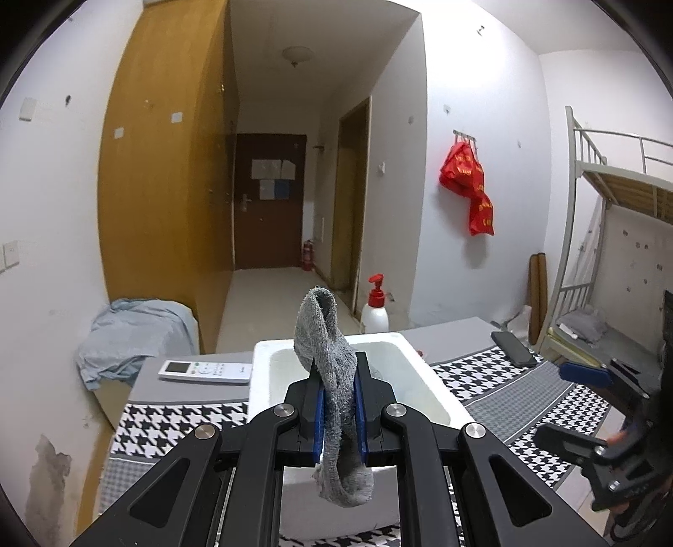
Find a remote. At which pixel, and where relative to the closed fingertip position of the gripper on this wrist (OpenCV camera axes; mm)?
(206, 371), offset (-246, 111, 293)

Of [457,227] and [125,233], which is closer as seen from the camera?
[125,233]

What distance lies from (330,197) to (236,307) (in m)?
1.652

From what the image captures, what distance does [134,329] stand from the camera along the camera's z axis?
93.4cm

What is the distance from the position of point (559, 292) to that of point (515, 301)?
92.0cm

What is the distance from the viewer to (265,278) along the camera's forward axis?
3.402m

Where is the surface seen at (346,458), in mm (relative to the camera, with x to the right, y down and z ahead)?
(3, 69, 92)

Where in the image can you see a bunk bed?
[620,191]

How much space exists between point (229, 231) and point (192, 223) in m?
2.080

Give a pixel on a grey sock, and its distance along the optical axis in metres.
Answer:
[332,378], 0.094 metres

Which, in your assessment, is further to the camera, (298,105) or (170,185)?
(298,105)

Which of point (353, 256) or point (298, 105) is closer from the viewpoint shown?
point (353, 256)

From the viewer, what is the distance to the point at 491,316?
6.249ft

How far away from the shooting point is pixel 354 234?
2561mm

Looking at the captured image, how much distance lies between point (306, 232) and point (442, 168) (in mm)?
2818

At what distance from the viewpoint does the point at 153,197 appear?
1.002m

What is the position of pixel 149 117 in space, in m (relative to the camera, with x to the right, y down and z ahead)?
(-0.974, -0.906, 0.826)

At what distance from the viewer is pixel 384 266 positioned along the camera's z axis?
6.193 feet

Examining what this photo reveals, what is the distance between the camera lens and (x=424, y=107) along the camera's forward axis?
1.193 metres

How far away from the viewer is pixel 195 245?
1.320m

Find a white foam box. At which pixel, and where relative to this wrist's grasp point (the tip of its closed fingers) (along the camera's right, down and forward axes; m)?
(420, 371), offset (0.082, 0.043, 0.109)
